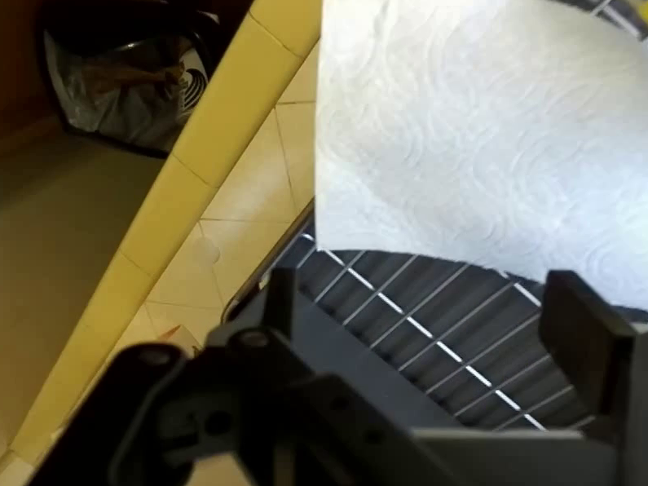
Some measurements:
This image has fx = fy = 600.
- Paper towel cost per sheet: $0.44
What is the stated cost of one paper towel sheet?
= $0.44 per sheet
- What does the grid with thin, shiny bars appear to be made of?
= The grid appears to be made of metal wire.
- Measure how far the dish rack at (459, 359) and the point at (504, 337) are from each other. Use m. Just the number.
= 0.042
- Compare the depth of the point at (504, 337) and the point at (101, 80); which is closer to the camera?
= point at (504, 337)
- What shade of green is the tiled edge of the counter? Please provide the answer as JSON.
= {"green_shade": null, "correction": "The tiled edge of the counter is yellow, not green."}
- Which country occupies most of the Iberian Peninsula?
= Spain occupies most of the Iberian Peninsula.
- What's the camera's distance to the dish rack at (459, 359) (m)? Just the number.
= 0.456
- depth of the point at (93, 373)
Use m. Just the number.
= 0.767
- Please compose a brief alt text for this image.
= A view past dark gripper fingers shows an embossed white sheet lying over a wire rack on a tiled counter, with a lined bin on the floor below.
